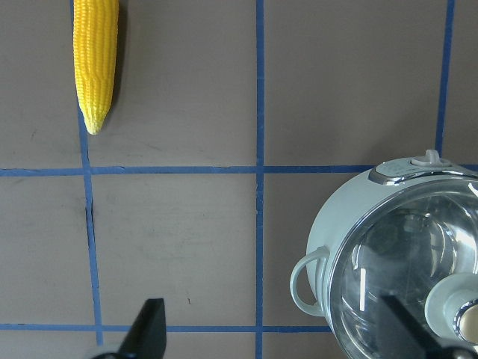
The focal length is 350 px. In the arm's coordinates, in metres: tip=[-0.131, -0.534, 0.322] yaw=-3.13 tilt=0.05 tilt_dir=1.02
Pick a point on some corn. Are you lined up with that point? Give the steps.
Corn: at (95, 18)
Spot straight below the gripper: (256, 187)
Gap right in the image ≈ -0.191 m
Gap up in the image ≈ 0.211 m
Image right, in the arm's axes = (cos(yaw), sin(yaw)) = (cos(-3.13), sin(-3.13)) = (-1.000, -0.012)
Image up, in the arm's axes = (-sin(yaw), cos(yaw)) = (0.012, -1.000)
Move = gap right × image right + gap up × image up = -0.191 × (-1.000, -0.012) + 0.211 × (0.012, -1.000) = (0.194, -0.209) m
Goal = tip + move = (-0.131, -0.534) + (0.194, -0.209) = (0.063, -0.743) m
Distance to move = √(0.194² + (-0.209)²) = 0.285 m
Lined up (within 0.02 m)? 0.285 ≥ 0.02, so no
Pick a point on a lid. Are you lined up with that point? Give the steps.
Lid: at (417, 238)
Spot straight below the gripper: (256, 187)
Gap right in the image ≈ 0.206 m
Gap up in the image ≈ -0.061 m
Image right, in the arm's axes = (cos(yaw), sin(yaw)) = (cos(-3.13), sin(-3.13)) = (-1.000, -0.012)
Image up, in the arm's axes = (-sin(yaw), cos(yaw)) = (0.012, -1.000)
Move = gap right × image right + gap up × image up = 0.206 × (-1.000, -0.012) + (-0.061) × (0.012, -1.000) = (-0.207, 0.059) m
Goal = tip + move = (-0.131, -0.534) + (-0.207, 0.059) = (-0.338, -0.475) m
Distance to move = √((-0.207)² + 0.059²) = 0.215 m
Lined up (within 0.02 m)? 0.215 ≥ 0.02, so no
